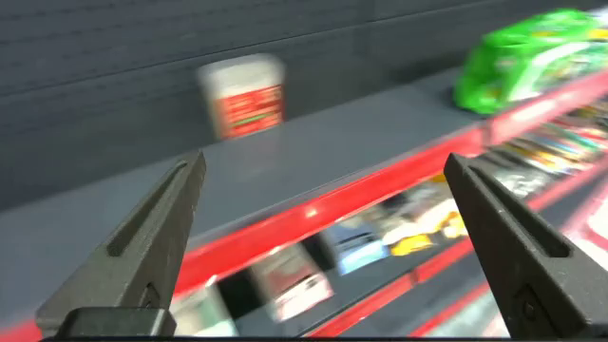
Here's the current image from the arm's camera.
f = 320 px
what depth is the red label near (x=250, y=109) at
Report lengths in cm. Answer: 37.7
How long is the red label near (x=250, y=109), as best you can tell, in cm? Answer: 7.6
